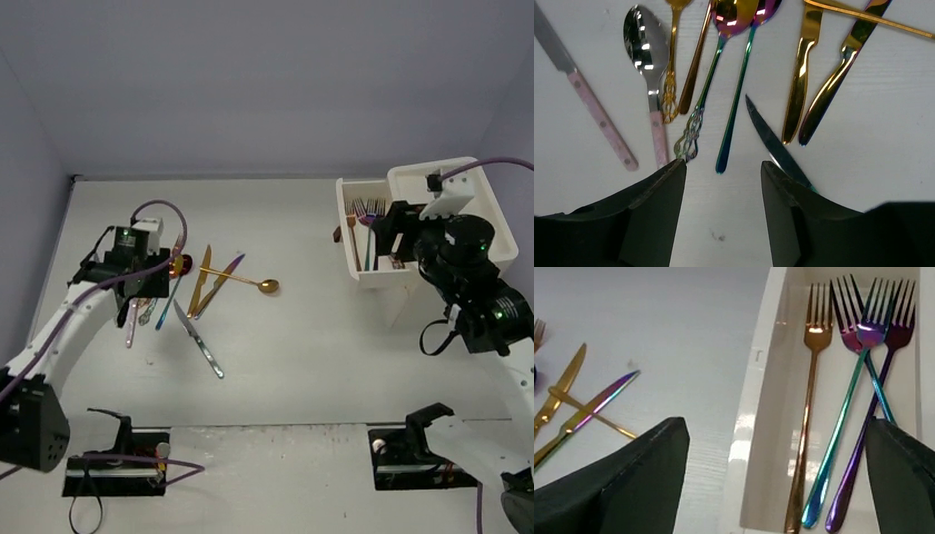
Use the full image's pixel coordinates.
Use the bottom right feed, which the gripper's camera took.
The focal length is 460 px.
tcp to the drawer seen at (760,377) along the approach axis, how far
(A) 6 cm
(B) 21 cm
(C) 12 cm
C
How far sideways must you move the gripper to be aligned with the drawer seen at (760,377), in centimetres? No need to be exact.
1 cm left
